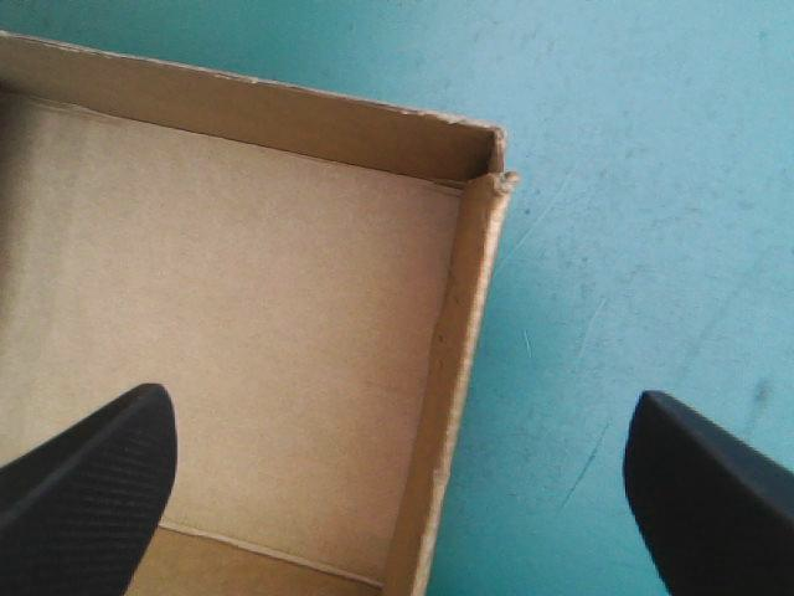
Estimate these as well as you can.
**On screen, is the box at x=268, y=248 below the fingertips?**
nope

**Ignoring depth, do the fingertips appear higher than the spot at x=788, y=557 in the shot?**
yep

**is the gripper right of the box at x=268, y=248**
yep

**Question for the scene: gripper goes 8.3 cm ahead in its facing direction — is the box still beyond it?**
yep

